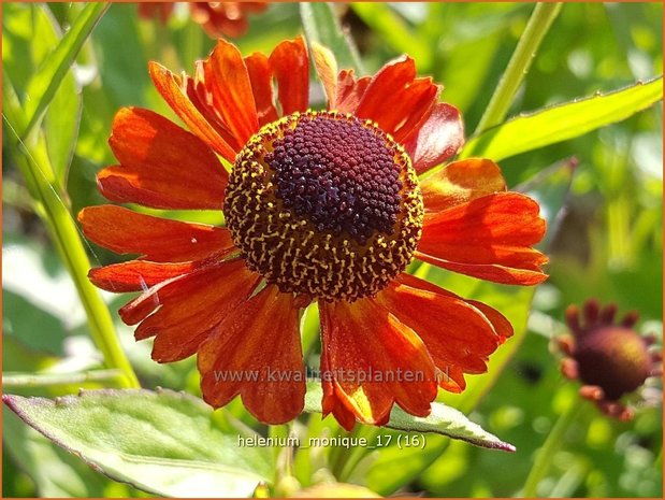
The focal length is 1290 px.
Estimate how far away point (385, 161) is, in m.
0.144
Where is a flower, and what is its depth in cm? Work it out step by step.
Position in the image: (308, 231)
Opposite edges: (102, 170), (540, 280)
Apparent size = √((540 - 102)² + (280 - 170)²) = 452 px
Real size ≈ 5.0 cm
Depth = focal length × real size / apparent size = 1290 × 5.0 / 452 = 14.3 cm
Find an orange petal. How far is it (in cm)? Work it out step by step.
Position in the image: (153, 236)
Opposite edges: (81, 223), (233, 248)
Apparent size = √((233 - 81)² + (248 - 223)²) = 154 px
Real size ≈ 1.7 cm
Depth = focal length × real size / apparent size = 1290 × 1.7 / 154 = 14.2 cm
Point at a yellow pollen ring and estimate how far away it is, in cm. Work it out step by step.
Position in the image: (301, 238)
Opposite edges: (228, 186), (408, 261)
Apparent size = √((408 - 228)² + (261 - 186)²) = 195 px
Real size ≈ 2.1 cm
Depth = focal length × real size / apparent size = 1290 × 2.1 / 195 = 13.9 cm
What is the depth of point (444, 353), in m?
0.141
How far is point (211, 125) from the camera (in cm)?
14.7
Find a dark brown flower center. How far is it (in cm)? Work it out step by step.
Position in the image: (323, 205)
Opposite edges: (233, 167), (416, 244)
Apparent size = √((416 - 233)² + (244 - 167)²) = 199 px
Real size ≈ 2.2 cm
Depth = focal length × real size / apparent size = 1290 × 2.2 / 199 = 14.3 cm
